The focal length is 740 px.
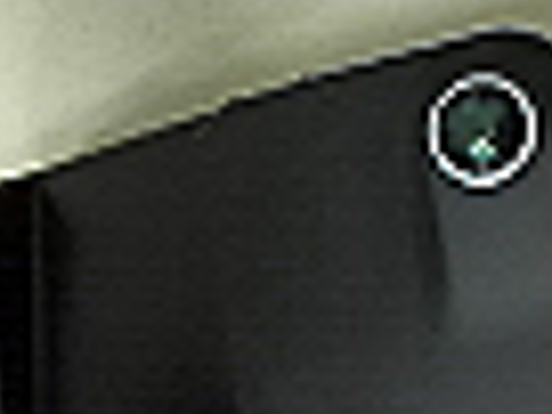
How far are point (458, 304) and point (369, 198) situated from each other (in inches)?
2.81

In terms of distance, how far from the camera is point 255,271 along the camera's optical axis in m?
0.413

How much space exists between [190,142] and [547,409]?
29.4cm

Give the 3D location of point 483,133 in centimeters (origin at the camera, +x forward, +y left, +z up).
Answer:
(34.2, -9.9, 3.5)

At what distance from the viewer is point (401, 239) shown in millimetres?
364

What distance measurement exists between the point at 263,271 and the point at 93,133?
20.04 inches

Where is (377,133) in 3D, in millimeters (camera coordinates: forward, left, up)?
(375, -52, 38)

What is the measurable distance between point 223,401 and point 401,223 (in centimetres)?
16.1

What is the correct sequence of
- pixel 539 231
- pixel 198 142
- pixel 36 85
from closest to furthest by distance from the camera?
pixel 539 231 → pixel 198 142 → pixel 36 85

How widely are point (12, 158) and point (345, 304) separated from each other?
65.8 cm

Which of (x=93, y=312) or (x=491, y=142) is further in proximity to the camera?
(x=93, y=312)

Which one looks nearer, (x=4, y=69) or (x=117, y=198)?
(x=117, y=198)

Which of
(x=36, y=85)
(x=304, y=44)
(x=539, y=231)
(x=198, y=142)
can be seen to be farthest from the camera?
(x=36, y=85)

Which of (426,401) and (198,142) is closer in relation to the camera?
(426,401)

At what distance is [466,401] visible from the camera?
345 millimetres

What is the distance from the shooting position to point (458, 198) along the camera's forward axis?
348 mm

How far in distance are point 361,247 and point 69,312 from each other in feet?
0.839

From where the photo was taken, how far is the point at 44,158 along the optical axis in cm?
91.0

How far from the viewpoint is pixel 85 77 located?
0.874m

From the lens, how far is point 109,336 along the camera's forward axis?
1.701 feet

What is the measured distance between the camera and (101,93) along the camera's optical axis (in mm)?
862

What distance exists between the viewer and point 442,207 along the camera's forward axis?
1.155 ft

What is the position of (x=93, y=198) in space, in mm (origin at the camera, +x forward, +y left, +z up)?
(560, 126, 5)
